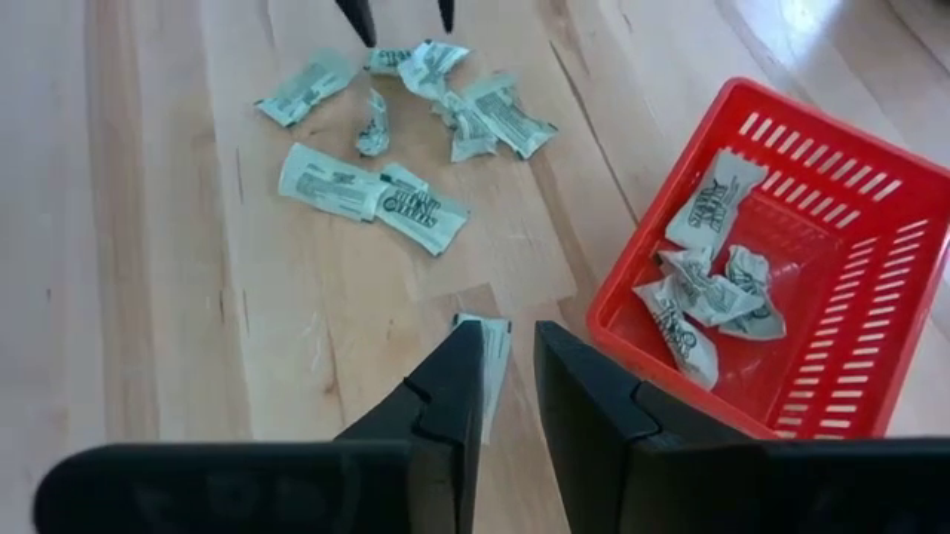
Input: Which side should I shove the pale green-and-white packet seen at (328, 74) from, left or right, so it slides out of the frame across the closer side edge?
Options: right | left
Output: right
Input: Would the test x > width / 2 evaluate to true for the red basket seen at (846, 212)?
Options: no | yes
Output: yes
